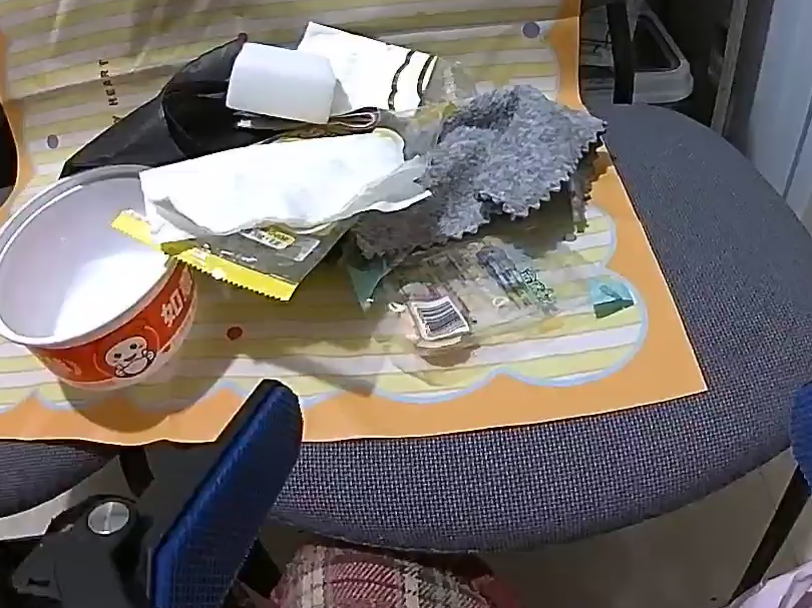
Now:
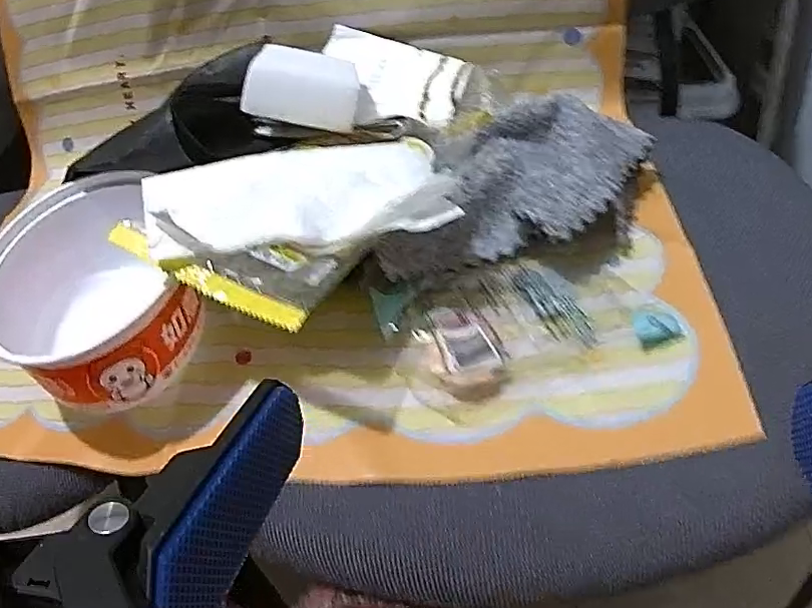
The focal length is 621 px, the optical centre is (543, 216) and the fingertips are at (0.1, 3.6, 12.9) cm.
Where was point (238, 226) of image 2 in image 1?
[231, 211]
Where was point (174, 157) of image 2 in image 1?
[167, 151]
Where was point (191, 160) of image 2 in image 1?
[184, 153]
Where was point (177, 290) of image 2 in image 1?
[175, 272]
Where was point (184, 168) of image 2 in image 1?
[178, 161]
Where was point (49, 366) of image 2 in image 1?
[56, 346]
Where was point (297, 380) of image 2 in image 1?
[284, 351]
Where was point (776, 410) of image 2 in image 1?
[721, 371]
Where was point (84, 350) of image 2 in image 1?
[90, 329]
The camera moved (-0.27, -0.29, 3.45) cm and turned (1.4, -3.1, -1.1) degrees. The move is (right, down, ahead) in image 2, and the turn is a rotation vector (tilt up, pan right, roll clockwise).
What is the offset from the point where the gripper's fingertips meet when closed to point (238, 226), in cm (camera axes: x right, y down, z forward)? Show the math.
In image 1: (231, 211)
Lens distortion: too large to triangulate
Depth by eye ≈ 24.9 cm
Right of the camera ≈ -13.4 cm
Down from the camera ≈ 0.4 cm
Offset = (right, down, depth) - fingertips = (-13.4, 0.4, 24.9) - (0.1, 3.6, 12.9) = (-13.5, -3.2, 12.0) cm
Between the fingers? no
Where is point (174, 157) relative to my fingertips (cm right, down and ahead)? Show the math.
In image 1: (167, 151)
Lens distortion: too large to triangulate
Depth by eye ≈ 29.2 cm
Right of the camera ≈ -20.0 cm
Down from the camera ≈ -3.2 cm
Offset = (right, down, depth) - fingertips = (-20.0, -3.2, 29.2) - (0.1, 3.6, 12.9) = (-20.1, -6.8, 16.3) cm
Between the fingers? no
